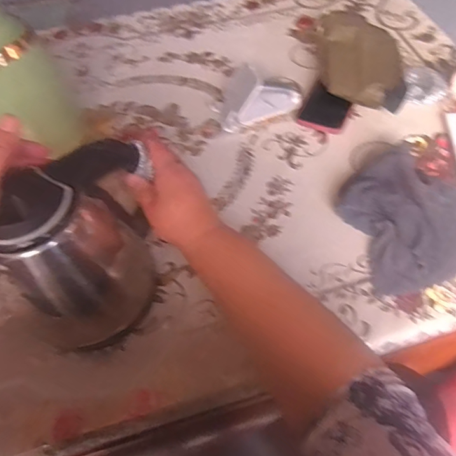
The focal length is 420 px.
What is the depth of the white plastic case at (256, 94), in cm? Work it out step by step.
Edges: (222, 98), (302, 98)
Real size ≈ 12.9 cm
Apparent size = 302 − 222 = 80 px
Depth = focal length × real size ÷ apparent size = 420 × 12.9 ÷ 80 = 67.7 cm
